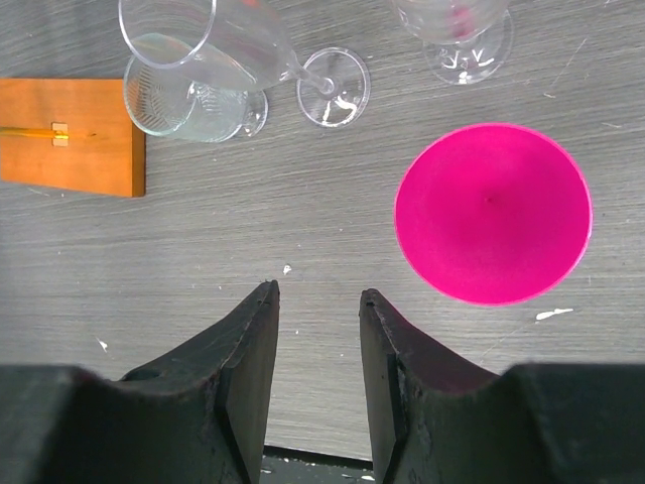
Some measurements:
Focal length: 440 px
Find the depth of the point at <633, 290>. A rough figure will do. Approx. 32 centimeters
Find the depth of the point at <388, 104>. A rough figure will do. Approx. 36 centimeters
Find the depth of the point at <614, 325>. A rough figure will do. Approx. 32 centimeters
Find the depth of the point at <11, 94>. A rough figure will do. Approx. 50 centimeters
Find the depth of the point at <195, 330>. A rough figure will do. Approx. 48 centimeters
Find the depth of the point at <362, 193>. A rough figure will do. Approx. 38 centimeters
